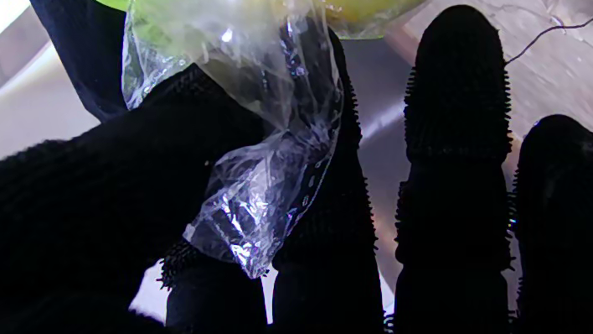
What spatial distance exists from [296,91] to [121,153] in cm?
3.9

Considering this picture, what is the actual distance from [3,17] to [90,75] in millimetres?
1087

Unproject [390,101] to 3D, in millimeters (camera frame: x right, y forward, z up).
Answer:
(125, 589, 87)

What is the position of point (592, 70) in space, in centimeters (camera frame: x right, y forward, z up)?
(15.0, 21.4, 4.9)

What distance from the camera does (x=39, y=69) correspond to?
97.1 centimetres

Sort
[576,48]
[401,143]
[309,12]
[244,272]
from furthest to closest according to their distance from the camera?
[401,143]
[576,48]
[244,272]
[309,12]

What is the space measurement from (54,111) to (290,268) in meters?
0.909

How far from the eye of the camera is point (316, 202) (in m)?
0.107

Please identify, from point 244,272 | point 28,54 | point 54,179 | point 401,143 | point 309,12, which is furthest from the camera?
point 28,54

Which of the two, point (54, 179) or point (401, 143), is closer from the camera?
point (54, 179)

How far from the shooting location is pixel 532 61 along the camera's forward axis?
280mm

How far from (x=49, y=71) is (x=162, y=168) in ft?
3.328

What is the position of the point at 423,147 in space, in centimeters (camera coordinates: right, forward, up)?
(2.7, 9.4, 0.4)

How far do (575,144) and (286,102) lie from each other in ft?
0.220

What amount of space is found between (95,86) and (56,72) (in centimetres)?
86.7

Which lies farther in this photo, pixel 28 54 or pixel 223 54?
pixel 28 54

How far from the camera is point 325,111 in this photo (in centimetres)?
9.8

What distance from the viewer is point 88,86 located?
0.592 ft

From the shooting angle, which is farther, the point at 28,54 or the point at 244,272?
the point at 28,54

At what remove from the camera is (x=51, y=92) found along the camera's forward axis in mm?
922

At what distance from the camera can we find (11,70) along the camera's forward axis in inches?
40.10

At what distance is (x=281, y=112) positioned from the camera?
0.316 feet

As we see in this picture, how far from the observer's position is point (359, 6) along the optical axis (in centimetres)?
9.5
